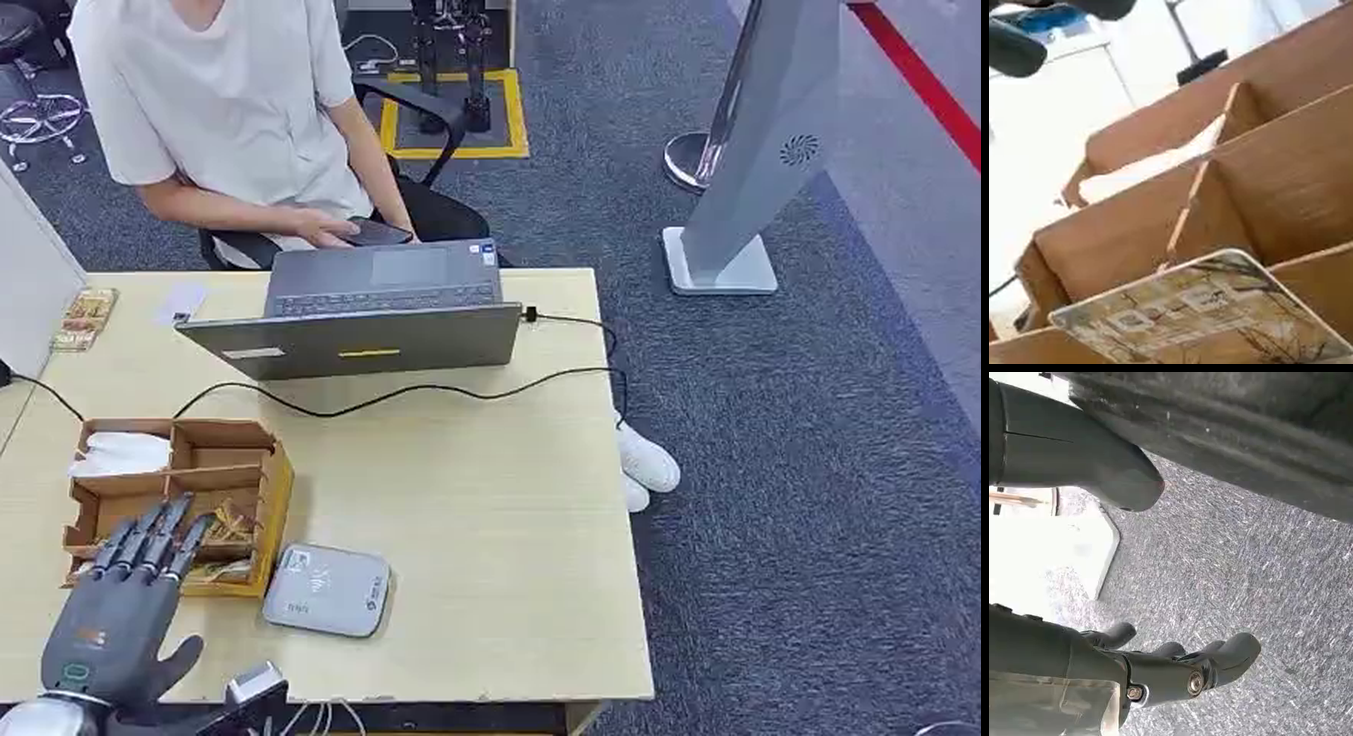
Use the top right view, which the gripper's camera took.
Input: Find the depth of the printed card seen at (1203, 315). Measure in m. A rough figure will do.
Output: Approx. 0.14 metres
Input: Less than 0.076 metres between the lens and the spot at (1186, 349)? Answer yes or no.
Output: No
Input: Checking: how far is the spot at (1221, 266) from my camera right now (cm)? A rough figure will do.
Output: Approx. 13 centimetres
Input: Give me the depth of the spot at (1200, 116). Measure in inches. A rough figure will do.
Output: Approx. 12 inches
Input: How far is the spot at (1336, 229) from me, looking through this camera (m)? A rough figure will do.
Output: Approx. 0.25 metres
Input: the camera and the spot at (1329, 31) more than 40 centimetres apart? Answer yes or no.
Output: No
